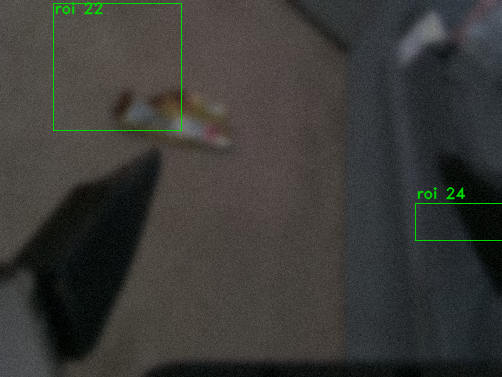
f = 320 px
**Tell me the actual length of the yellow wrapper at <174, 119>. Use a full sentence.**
The object referred to as the yellow wrapper at <174, 119> is roughly 21 cm long.

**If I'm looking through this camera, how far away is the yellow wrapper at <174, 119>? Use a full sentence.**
From the look of it, the yellow wrapper at <174, 119> is 59 cm from the camera.

